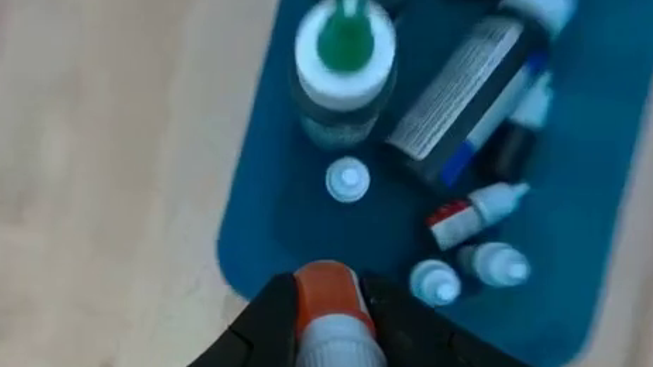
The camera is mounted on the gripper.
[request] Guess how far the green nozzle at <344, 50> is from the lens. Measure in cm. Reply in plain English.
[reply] The depth of the green nozzle at <344, 50> is 13.6 cm.
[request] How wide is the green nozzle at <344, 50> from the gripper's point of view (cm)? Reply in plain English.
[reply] The estimated width of the green nozzle at <344, 50> is 1.6 cm.
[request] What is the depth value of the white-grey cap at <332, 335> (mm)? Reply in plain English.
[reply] The z-distance from the camera to the white-grey cap at <332, 335> is 74 mm.
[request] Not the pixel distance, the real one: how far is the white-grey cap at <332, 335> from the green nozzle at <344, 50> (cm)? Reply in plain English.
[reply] The green nozzle at <344, 50> lies at a distance from the white-grey cap at <332, 335> of about 9.2 cm.
